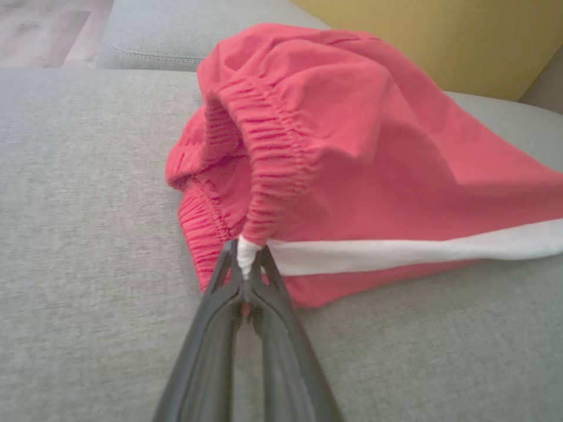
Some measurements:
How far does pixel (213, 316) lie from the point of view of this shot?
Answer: That's 6.8 cm.
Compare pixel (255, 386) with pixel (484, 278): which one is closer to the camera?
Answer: Pixel (255, 386), it seems.
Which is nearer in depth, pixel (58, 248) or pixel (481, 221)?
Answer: Pixel (58, 248) is closer.
